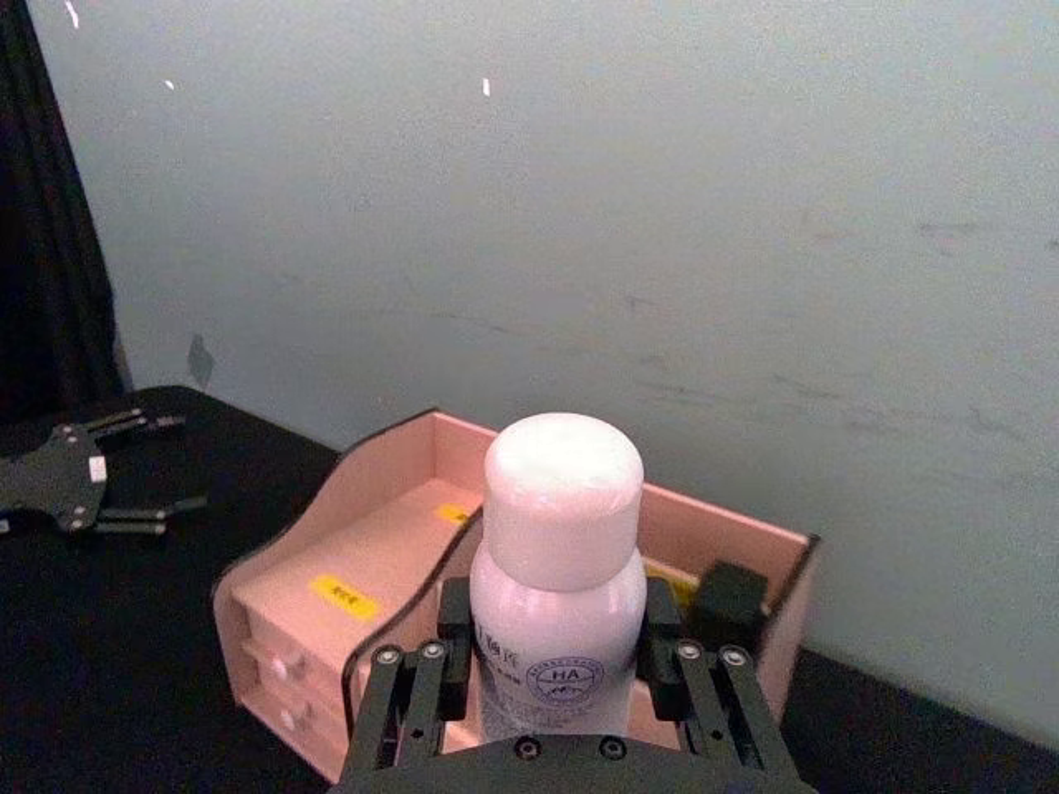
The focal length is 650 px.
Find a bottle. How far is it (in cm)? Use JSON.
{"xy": [556, 569], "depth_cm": 12.7}
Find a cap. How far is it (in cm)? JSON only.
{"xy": [565, 472], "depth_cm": 12.5}
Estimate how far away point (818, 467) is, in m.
0.423
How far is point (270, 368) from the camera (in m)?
0.755
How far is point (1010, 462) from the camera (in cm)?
36.0
